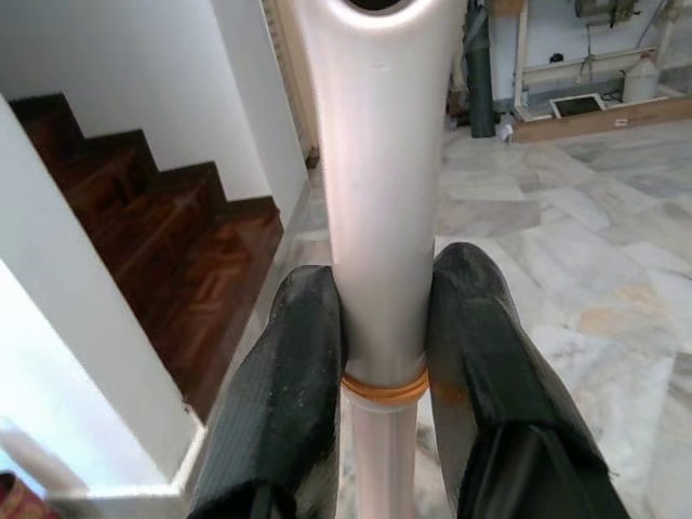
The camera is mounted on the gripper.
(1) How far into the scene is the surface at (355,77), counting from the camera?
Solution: 63 mm
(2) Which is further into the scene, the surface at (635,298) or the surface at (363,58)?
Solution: the surface at (635,298)
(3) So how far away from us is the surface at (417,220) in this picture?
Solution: 76 mm
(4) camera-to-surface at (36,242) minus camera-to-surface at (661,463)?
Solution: -213 mm
